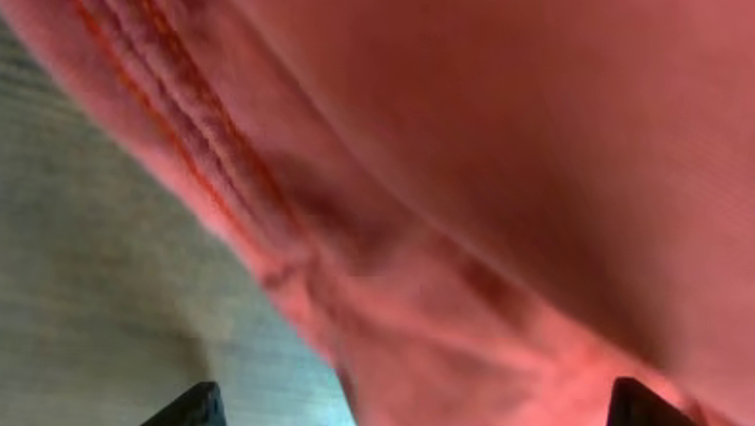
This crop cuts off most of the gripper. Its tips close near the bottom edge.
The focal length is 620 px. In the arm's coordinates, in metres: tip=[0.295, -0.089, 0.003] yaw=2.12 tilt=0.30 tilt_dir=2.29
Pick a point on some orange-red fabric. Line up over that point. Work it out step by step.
Orange-red fabric: at (579, 104)
Spot straight below the gripper: (395, 363)
Gap right in the image ≈ 0.030 m
Gap up in the image ≈ 0.044 m
Image right, in the arm's axes = (cos(yaw), sin(yaw)) = (cos(2.12), sin(2.12)) = (-0.522, 0.853)
Image up, in the arm's axes = (-sin(yaw), cos(yaw)) = (-0.853, -0.522)
Move = gap right × image right + gap up × image up = 0.030 × (-0.522, 0.853) + 0.044 × (-0.853, -0.522) = (-0.053, 0.003) m
New position = tip + move = (0.295, -0.089) + (-0.053, 0.003) = (0.242, -0.086) m
Length of the move = √((-0.053)² + 0.003²) = 0.053 m
Already lined up (within 0.02 m)? 0.053 ≥ 0.02, so no
